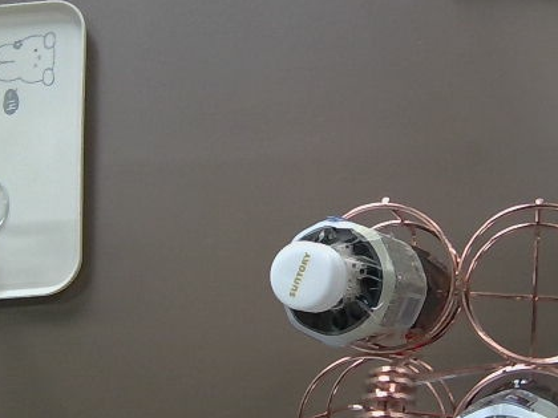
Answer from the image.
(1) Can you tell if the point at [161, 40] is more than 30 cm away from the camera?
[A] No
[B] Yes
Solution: B
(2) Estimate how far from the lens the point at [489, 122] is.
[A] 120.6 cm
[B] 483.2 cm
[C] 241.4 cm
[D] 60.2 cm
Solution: D
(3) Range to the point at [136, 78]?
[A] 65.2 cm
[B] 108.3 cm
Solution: A
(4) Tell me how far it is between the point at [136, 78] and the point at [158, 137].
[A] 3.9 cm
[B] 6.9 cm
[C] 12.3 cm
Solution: B
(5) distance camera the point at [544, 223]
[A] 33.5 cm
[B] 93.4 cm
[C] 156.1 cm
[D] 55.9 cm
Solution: D
